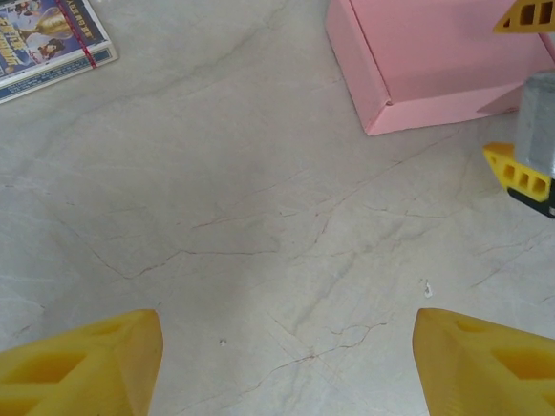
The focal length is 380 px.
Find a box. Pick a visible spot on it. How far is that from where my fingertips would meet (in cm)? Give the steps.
Where the fingertips would meet: at (287, 330), depth ≈ 9.3 cm
Box: at (424, 62), depth ≈ 25.4 cm
Forward = object depth - fingertip depth = 25.4 - 9.3 = 16.1 cm
Right of the fingertips ≈ 9.5 cm
Down from the fingertips ≈ -12.1 cm
Distance = √(forward² + right² + down²) = √(16.1² + 9.5² + (-12.1)²) = 22.3 cm
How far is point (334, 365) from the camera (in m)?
0.225
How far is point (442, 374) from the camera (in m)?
0.078
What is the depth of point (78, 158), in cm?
24.6
